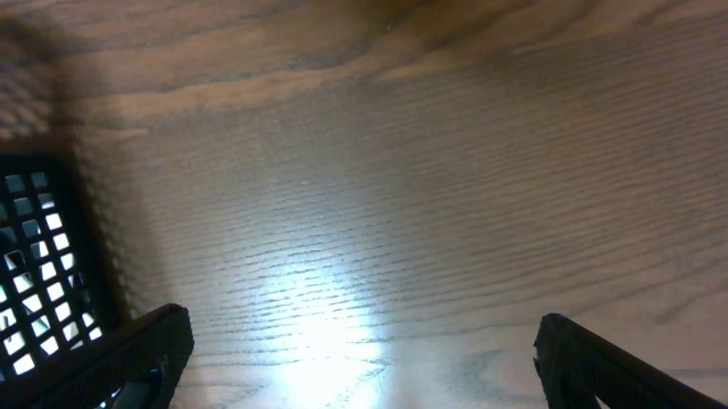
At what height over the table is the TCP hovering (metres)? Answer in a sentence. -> The drop is 0.133 m.
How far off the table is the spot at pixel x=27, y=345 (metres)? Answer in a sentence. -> It's 0.064 m up.
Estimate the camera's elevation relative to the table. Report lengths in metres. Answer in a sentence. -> It's 0.219 m up.
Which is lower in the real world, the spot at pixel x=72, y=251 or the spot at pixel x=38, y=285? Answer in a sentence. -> The spot at pixel x=72, y=251 is lower.
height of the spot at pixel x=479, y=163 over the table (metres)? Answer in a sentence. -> Its height is 0.000 m.
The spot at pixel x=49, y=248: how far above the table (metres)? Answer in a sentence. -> Its height is 0.033 m.
